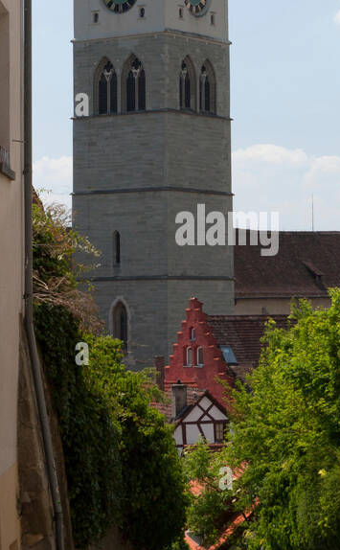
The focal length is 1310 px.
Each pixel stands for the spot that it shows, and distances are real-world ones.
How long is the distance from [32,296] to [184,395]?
125ft

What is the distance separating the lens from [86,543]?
50.7 feet

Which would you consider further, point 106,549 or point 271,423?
point 271,423

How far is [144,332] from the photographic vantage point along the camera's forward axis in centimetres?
7695

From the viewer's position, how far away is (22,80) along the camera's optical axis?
1445cm

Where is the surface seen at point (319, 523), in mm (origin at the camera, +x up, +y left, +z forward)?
(-3458, -2079, 18192)

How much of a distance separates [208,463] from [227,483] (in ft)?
13.5

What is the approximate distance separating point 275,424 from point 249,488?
3.48 m

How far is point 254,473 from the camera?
2408 centimetres

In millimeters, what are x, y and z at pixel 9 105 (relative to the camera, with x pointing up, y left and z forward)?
(1765, 1677, 13790)

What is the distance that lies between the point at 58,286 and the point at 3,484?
325 cm

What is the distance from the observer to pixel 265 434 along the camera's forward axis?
23.7m

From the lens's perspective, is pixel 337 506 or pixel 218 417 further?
pixel 218 417

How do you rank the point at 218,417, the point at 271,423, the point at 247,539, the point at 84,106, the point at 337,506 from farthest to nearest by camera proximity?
1. the point at 84,106
2. the point at 218,417
3. the point at 247,539
4. the point at 271,423
5. the point at 337,506

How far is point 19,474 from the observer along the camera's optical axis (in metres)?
14.1

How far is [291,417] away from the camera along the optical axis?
20841mm

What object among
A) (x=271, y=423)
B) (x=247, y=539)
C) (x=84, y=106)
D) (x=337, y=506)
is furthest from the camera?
(x=84, y=106)

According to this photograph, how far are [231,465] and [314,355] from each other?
30.4ft

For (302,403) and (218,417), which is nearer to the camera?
(302,403)

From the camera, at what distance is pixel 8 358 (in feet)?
43.3

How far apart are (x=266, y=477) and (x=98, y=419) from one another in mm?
6998

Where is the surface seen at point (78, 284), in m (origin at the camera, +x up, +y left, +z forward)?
(-0.11, 1.13, 16.22)

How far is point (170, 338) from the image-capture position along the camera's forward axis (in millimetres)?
76258
